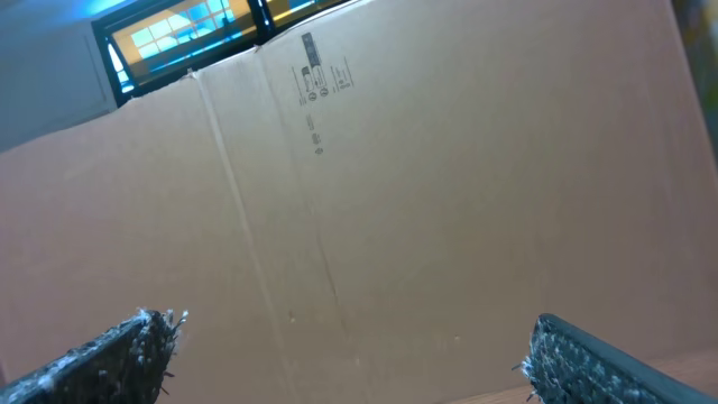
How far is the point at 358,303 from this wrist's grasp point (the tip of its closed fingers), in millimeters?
615

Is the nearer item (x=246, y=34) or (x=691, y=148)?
(x=691, y=148)

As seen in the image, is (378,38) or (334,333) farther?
(334,333)

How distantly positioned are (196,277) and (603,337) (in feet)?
2.50

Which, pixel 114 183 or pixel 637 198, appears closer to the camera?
pixel 637 198

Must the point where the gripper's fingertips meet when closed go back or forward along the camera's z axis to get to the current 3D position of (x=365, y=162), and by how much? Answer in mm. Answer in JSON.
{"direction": "forward", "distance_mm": 575}

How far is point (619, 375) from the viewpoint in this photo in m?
0.07

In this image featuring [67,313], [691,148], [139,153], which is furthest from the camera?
[67,313]

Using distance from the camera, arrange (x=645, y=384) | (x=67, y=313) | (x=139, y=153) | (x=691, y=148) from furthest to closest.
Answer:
(x=67, y=313), (x=139, y=153), (x=691, y=148), (x=645, y=384)

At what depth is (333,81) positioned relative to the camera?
67.2 cm

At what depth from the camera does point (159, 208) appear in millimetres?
744

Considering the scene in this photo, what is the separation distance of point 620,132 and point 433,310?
0.44 metres

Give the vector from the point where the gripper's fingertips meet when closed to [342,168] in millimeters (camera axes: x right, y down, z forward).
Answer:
(-24, -93, 583)

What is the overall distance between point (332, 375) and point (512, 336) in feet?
1.13

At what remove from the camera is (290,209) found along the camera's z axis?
2.293 ft

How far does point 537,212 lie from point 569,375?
607 mm

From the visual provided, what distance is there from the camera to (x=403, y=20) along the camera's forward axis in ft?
2.12

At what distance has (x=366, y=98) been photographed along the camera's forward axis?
66.3 cm

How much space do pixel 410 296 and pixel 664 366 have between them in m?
0.42

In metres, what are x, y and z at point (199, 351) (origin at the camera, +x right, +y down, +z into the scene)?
(-0.325, 0.314, 0.749)

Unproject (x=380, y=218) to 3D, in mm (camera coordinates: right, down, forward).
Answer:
(46, 33, 671)

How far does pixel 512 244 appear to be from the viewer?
2.086 ft

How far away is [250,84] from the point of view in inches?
27.49

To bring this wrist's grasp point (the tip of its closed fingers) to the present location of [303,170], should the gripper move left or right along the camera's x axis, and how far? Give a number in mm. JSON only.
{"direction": "left", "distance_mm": 99}

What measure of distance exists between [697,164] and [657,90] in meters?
0.13

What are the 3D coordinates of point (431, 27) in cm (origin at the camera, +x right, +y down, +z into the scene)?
(13.3, -30.4, 63.8)

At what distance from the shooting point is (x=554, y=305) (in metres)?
0.63
